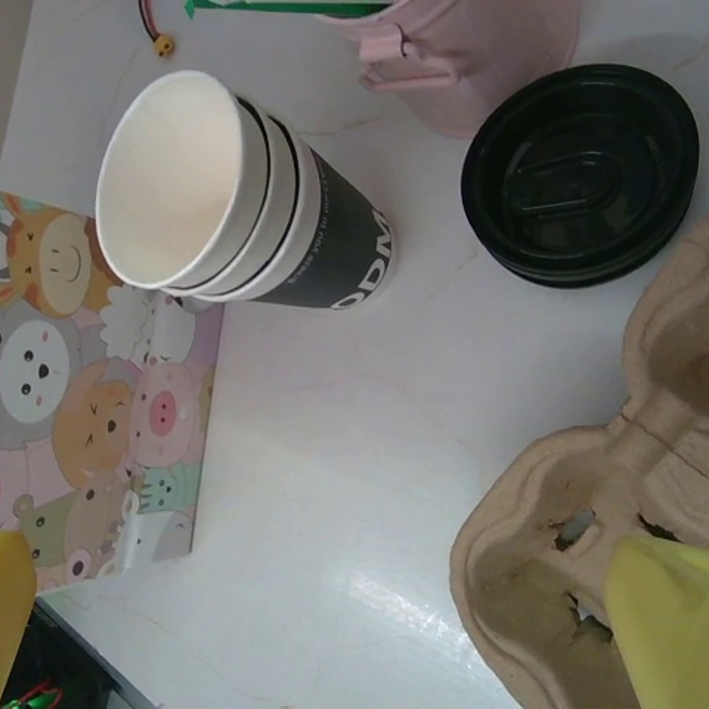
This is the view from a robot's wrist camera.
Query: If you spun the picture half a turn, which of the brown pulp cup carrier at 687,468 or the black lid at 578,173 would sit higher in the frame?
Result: The brown pulp cup carrier
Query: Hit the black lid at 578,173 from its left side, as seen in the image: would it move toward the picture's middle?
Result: No
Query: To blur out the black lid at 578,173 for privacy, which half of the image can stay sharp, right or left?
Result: Left
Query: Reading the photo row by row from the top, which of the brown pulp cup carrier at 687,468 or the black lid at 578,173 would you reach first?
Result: The black lid
